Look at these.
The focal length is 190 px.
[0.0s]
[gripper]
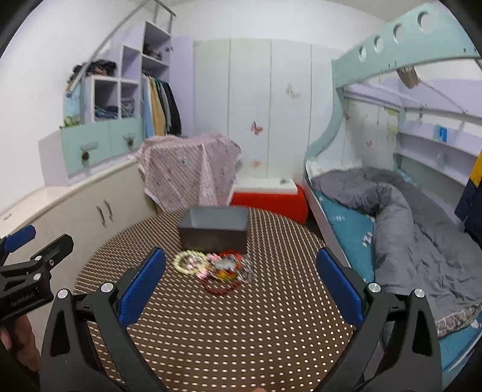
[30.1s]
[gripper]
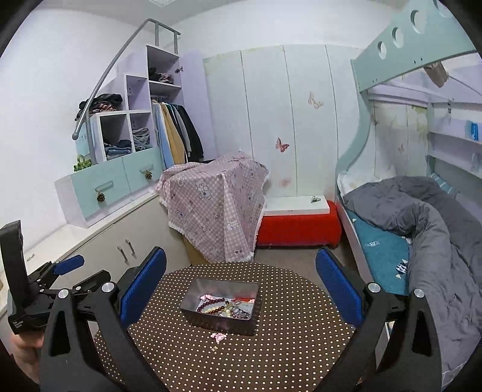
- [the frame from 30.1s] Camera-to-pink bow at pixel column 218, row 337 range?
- 282 mm.
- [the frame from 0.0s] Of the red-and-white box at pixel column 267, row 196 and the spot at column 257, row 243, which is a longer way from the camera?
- The red-and-white box at pixel column 267, row 196.
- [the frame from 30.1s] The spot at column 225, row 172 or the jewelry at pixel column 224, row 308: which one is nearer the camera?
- The jewelry at pixel column 224, row 308.
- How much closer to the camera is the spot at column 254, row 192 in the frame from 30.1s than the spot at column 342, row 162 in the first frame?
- 231 mm.
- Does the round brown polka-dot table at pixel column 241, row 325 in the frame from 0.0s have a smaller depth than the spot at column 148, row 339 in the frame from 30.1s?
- Yes.
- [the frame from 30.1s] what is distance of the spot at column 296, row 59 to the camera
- 1258 mm.
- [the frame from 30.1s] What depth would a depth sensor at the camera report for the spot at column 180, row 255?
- 1319 mm.
